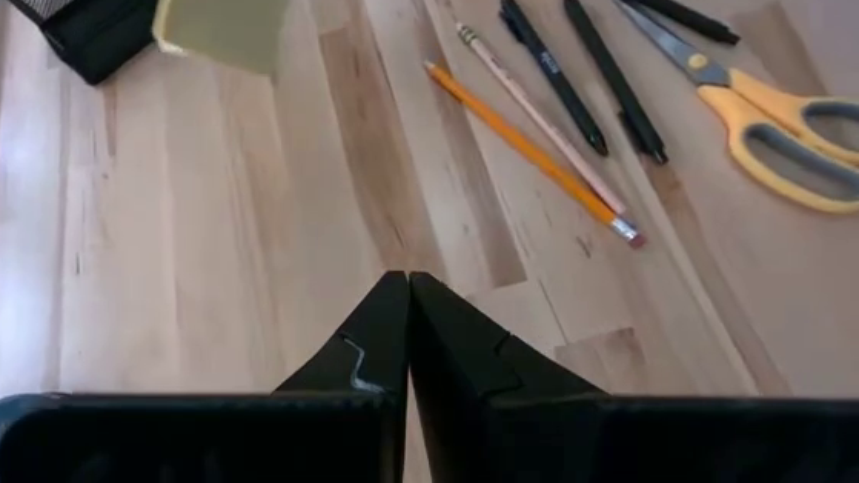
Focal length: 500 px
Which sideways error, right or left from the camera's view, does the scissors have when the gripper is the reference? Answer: Right
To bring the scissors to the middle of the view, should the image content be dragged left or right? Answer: Left
